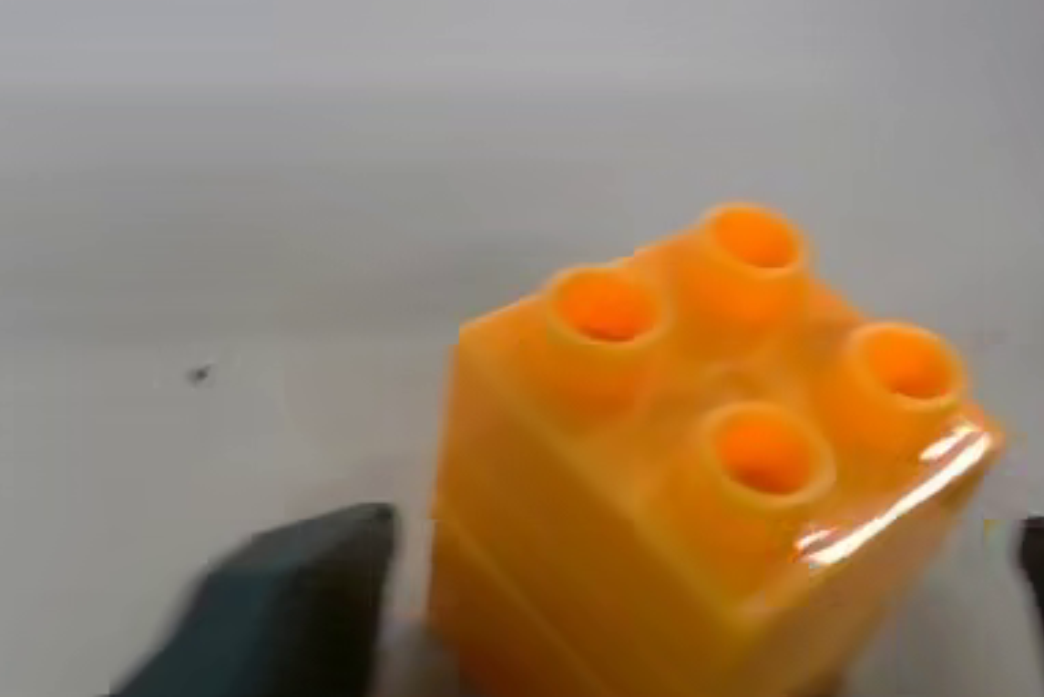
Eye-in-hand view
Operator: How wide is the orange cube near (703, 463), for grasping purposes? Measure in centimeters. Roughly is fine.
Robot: Roughly 5 cm
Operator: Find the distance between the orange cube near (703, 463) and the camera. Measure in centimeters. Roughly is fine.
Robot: Roughly 7 cm
